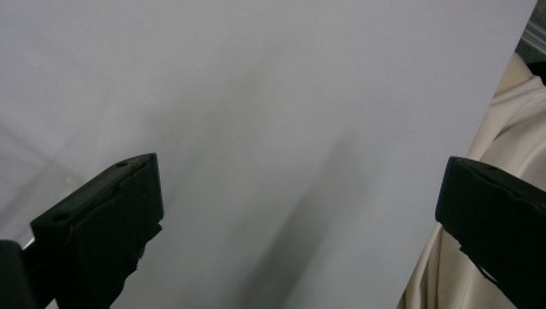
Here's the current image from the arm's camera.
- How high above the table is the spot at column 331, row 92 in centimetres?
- 0.0 cm.
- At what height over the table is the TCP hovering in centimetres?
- 4.6 cm.
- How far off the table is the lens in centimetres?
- 15.6 cm.
